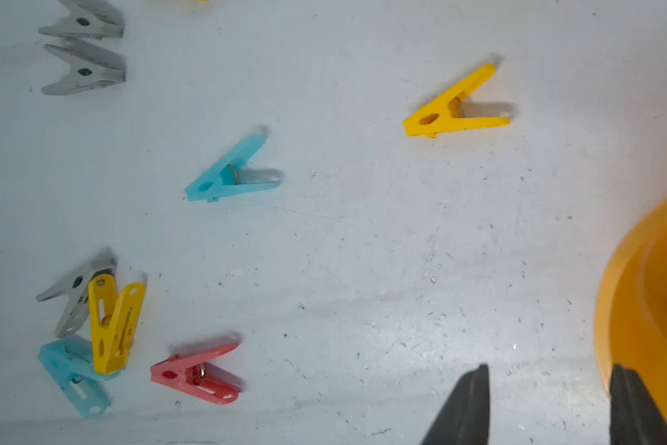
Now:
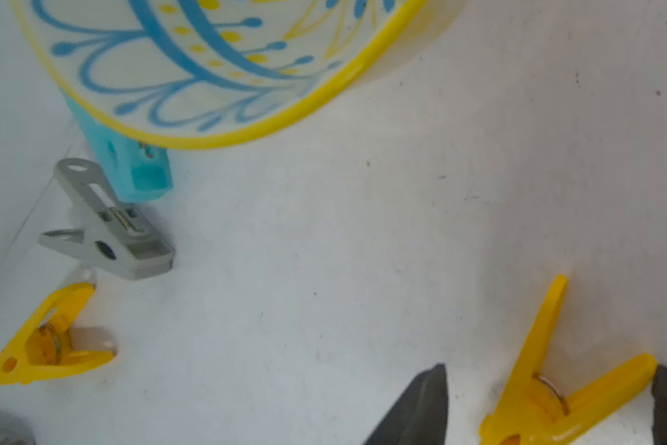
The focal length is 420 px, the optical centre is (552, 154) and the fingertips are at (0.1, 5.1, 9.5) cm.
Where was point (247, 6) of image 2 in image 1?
out of view
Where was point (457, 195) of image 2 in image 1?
[449, 3]
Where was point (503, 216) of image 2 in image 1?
[468, 24]
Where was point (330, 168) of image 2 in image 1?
out of view
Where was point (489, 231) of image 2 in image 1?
[457, 28]
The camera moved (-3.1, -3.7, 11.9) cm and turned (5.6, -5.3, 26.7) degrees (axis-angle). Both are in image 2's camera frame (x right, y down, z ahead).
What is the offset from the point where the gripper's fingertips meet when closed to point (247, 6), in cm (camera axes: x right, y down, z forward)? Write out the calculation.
Match in image 1: out of view, so can't triangulate
Depth ≈ 12.0 cm
Right of the camera ≈ -8.7 cm
Down from the camera ≈ -3.9 cm
From the fingertips = (right, down, depth) − fingertips = (-8.7, -3.9, 12.0) − (0.1, 5.1, 9.5) = (-8.8, -9.0, 2.5) cm
If I closed now, would that point be between the fingertips? no
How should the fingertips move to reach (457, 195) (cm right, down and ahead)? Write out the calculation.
Match in image 1: (449, 3)
Lens distortion: small, but non-square pixels can throw off triangulation
Depth ≈ 11.9 cm
Right of the camera = (x − centre x) × depth / focal length = (457 − 552) × 11.9 / 420 = -2.7 cm
Down from the camera = (y − centre y) × depth / focal length = (195 − 154) × 11.9 / 420 = 1.2 cm
From the fingertips = (right, down, depth) − fingertips = (-2.7, 1.2, 11.9) − (0.1, 5.1, 9.5) = (-2.8, -3.9, 2.4) cm
If I closed now, would that point be between the fingertips? no
